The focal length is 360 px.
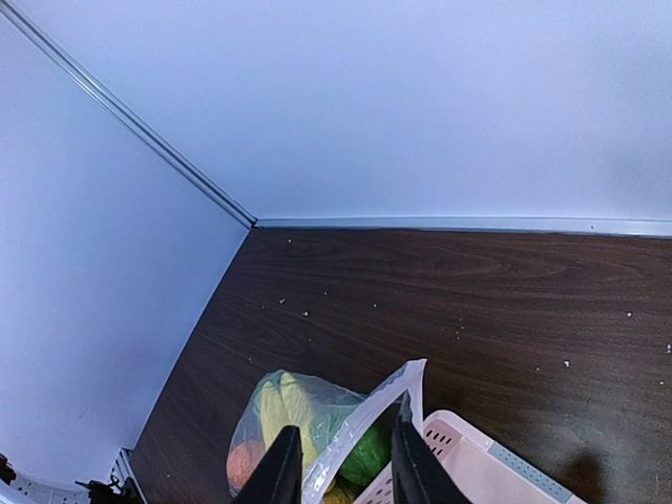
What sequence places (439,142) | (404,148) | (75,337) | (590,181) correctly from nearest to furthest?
(590,181)
(439,142)
(404,148)
(75,337)

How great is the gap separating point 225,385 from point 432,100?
584mm

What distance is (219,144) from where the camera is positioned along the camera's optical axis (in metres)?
0.668

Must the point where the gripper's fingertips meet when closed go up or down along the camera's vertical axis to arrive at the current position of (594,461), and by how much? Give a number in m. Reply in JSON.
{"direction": "down", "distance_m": 0.140}

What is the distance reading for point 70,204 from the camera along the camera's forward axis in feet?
2.093

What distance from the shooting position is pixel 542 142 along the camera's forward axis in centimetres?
32.8

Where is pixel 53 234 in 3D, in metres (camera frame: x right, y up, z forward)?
(-0.640, 0.034, 0.612)

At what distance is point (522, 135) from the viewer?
33.6cm

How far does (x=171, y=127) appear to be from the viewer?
0.693 m

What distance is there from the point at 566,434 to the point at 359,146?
438 millimetres

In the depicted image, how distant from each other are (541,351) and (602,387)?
0.080 meters

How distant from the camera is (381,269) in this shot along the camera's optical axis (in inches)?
21.53

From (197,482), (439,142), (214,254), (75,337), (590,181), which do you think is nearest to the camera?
(590,181)

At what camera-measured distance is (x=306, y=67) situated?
398 mm

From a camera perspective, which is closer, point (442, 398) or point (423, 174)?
point (442, 398)

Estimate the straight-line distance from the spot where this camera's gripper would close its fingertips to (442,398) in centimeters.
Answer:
31.8

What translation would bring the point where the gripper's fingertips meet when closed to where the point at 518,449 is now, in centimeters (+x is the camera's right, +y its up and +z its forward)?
(17.3, -14.3, 19.2)

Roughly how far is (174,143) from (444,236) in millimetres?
645

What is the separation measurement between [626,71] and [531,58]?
0.089 metres

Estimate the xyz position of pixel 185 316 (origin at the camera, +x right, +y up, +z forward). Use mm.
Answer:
(-402, -172, 849)

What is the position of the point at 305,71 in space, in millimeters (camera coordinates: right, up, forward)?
(-45, 221, 405)

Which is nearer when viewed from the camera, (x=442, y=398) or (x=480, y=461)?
(x=480, y=461)

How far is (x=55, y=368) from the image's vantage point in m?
0.612

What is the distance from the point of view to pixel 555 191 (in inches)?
14.69

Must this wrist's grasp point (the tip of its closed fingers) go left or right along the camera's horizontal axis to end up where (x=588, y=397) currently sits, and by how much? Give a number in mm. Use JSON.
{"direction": "right", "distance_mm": 239}

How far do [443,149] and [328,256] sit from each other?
0.305 meters

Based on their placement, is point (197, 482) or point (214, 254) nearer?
point (197, 482)
